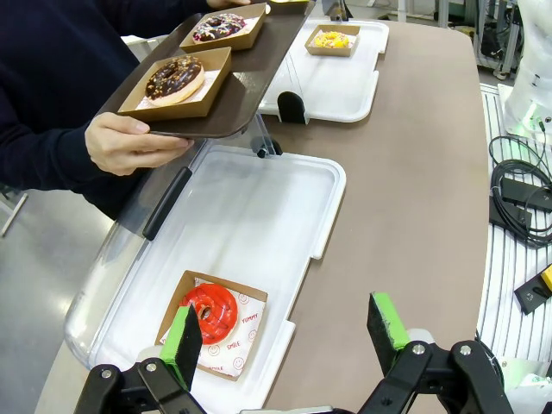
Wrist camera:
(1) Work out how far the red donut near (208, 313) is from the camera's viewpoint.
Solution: 41.7 cm.
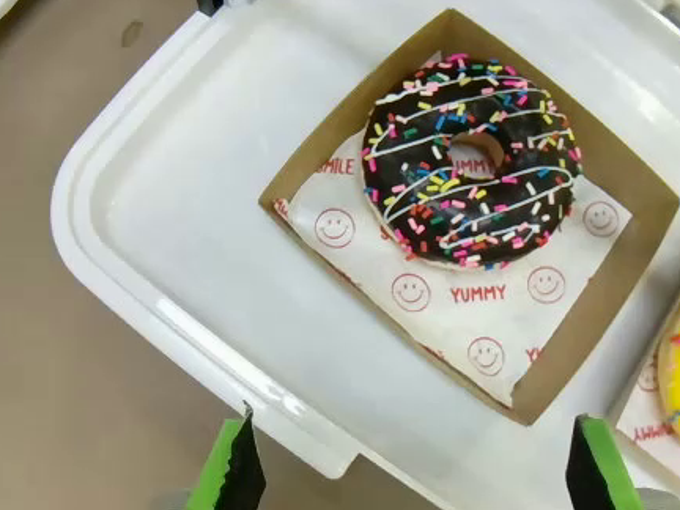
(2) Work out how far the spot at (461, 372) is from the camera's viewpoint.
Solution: 23.8 cm.
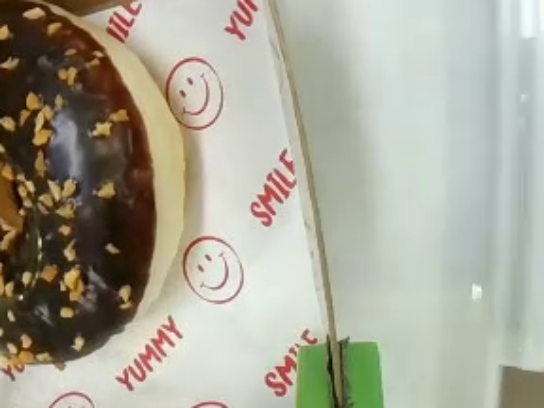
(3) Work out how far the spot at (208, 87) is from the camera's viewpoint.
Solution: 16.5 cm.
